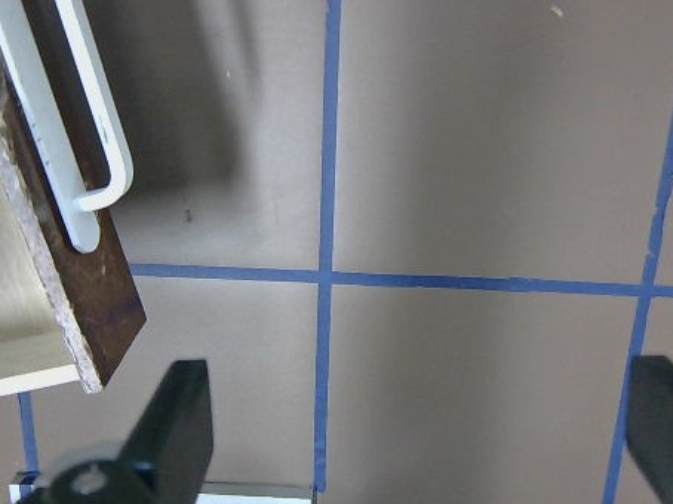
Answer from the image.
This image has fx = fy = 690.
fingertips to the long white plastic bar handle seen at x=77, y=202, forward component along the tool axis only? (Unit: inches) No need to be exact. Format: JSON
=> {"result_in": 7}
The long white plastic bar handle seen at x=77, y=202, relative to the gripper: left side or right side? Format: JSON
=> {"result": "left"}
